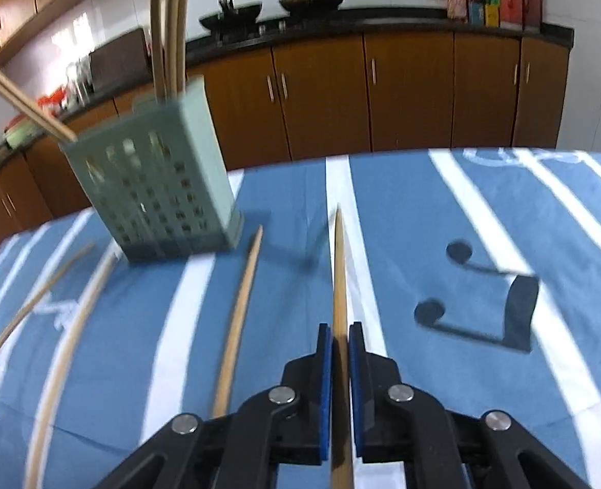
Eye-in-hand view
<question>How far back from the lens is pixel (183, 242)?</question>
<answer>Pixel (183, 242) sits about 271 mm away.</answer>
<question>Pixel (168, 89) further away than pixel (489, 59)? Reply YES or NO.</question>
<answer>NO.</answer>
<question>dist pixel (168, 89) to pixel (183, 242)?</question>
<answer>138 mm or so.</answer>
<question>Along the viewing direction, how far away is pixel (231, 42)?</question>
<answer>1157 mm, roughly.</answer>
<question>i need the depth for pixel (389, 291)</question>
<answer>Roughly 210 mm.</answer>
